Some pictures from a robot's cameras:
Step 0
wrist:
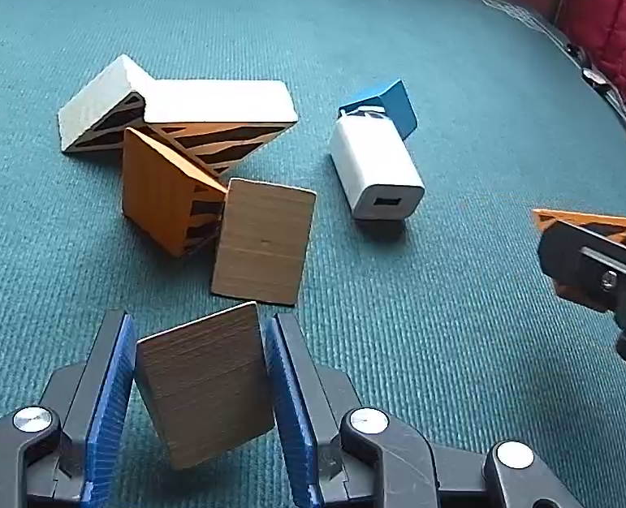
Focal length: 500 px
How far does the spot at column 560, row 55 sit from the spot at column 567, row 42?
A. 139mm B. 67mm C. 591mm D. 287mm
B
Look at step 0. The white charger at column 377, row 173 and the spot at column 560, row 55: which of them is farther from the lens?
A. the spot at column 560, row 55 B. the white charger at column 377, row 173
A
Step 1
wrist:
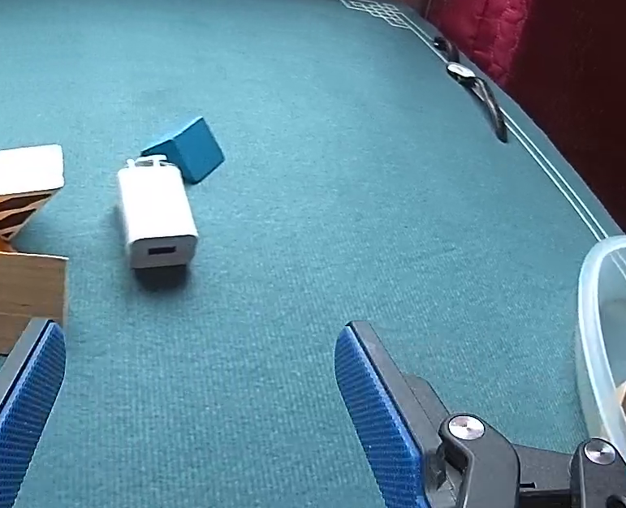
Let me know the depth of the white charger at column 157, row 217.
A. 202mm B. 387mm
A
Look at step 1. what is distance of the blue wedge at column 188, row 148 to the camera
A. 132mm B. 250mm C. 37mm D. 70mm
B
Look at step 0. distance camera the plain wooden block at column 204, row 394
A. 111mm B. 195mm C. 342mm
A
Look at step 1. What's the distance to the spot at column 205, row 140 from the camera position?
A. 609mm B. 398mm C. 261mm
C
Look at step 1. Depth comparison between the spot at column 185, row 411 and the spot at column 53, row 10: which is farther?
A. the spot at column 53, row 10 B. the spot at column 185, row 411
A
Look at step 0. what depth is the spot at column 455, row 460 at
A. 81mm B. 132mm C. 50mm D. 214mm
A
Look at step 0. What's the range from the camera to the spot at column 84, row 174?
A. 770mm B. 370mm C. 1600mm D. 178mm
D
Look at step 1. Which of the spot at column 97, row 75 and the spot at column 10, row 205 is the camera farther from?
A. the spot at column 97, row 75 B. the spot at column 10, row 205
A
